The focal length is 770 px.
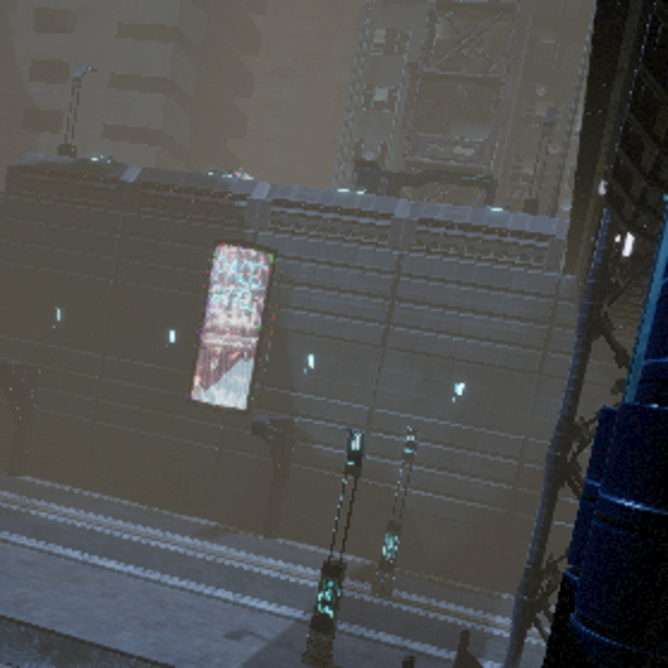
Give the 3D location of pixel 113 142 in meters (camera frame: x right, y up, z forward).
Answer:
(-13.64, 11.30, 50.51)

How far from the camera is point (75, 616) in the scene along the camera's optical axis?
685 inches

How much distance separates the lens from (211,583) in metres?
22.2

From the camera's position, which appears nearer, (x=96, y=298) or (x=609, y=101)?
(x=609, y=101)

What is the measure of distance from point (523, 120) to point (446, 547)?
25470mm

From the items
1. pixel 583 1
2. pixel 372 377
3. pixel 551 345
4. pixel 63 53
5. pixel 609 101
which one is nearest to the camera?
pixel 609 101

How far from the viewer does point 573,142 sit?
43.2m

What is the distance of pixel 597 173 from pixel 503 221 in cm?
1245

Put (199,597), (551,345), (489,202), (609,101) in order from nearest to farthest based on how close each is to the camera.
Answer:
(609,101) < (199,597) < (551,345) < (489,202)

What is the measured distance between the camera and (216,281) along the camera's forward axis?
32122mm

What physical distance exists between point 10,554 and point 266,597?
7.55 metres

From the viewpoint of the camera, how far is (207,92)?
5479 centimetres

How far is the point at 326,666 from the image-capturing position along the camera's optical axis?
16.8 meters

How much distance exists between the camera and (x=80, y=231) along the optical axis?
3405cm

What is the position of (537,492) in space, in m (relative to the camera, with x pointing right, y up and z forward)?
(7.56, -5.96, 27.88)

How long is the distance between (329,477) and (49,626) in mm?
14856

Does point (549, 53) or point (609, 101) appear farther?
point (549, 53)

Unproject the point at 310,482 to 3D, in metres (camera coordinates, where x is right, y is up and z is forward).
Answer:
(-0.98, -6.04, 30.12)

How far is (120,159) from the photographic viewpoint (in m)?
50.2

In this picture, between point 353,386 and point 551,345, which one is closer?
point 551,345

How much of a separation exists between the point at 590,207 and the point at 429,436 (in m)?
11.7

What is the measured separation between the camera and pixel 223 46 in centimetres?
5629

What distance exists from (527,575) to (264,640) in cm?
708
